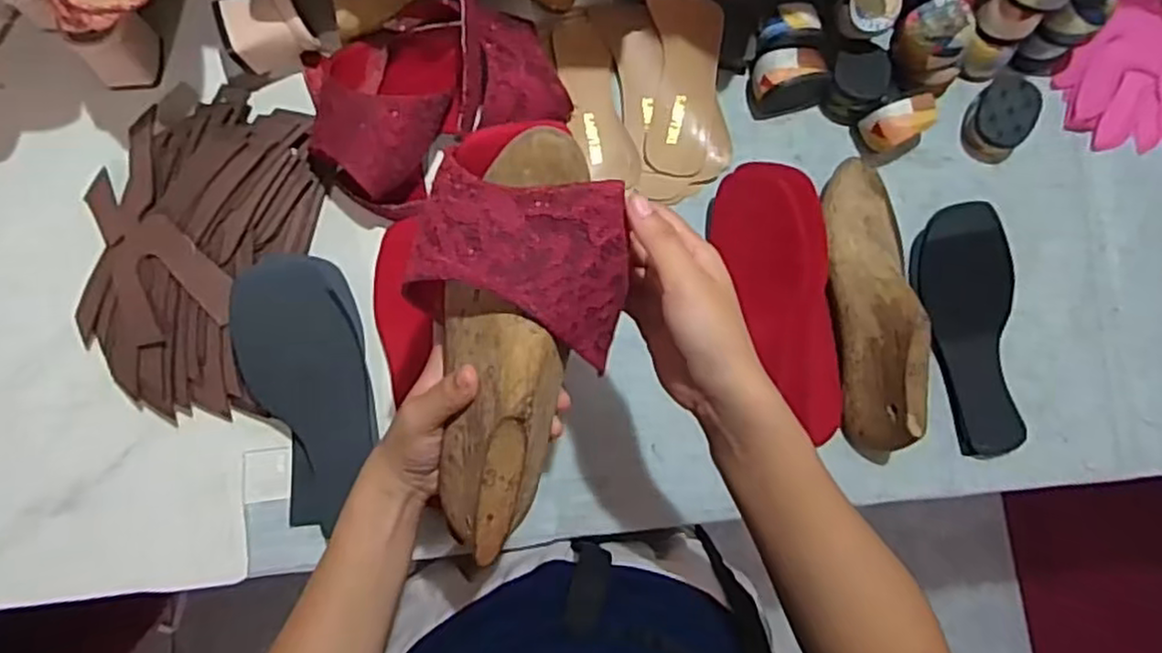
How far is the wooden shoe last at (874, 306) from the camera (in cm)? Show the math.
Endpoints: (857, 156), (887, 454)
Actual size ≈ 24.2 cm
Apparent size = √((887 − 857)² + (454 − 156)²) = 300 px
Focal length ≈ 720 px
Distance from the camera = focal length × actual size ÷ apparent size = 720 × 24.2 ÷ 300 = 58.1 cm
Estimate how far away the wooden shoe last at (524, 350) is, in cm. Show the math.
Endpoints: (538, 124), (482, 568)
Actual size ≈ 23.5 cm
Apparent size = √((538 − 482)² + (568 − 124)²) = 448 px
Distance from the camera = focal length × actual size ÷ apparent size = 720 × 23.5 ÷ 448 = 37.8 cm
